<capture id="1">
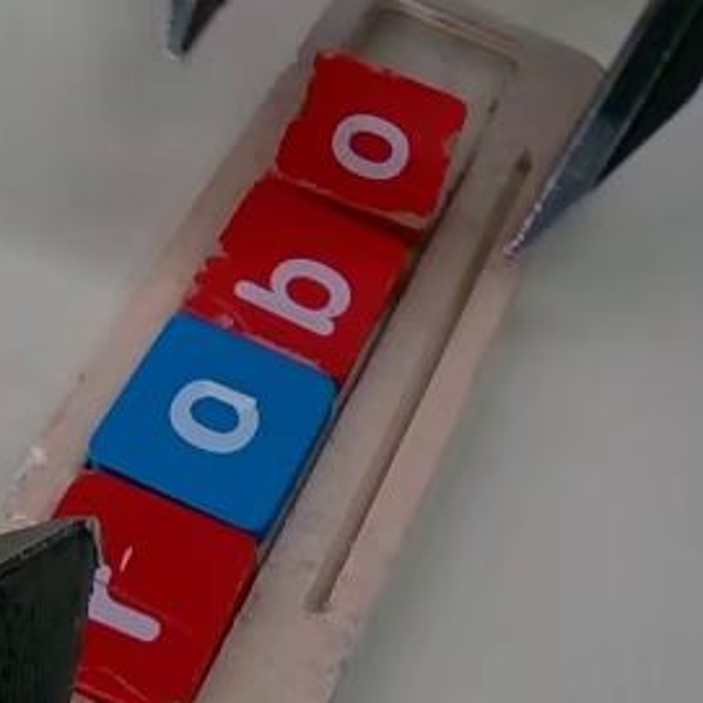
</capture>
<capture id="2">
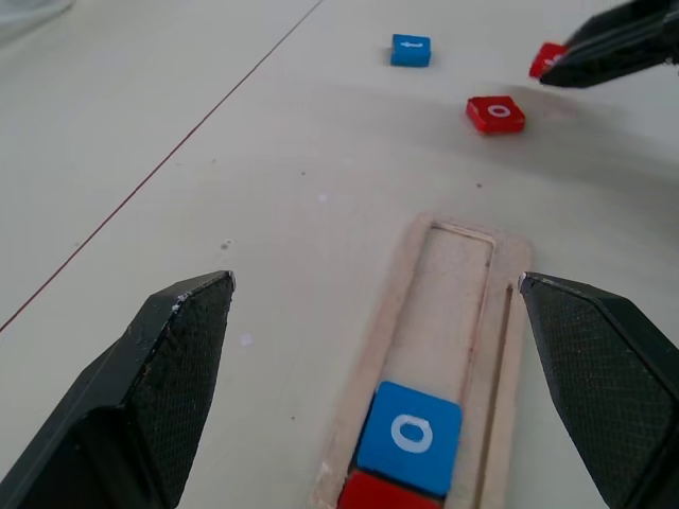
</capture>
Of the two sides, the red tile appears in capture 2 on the right.
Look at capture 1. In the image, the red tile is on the left.
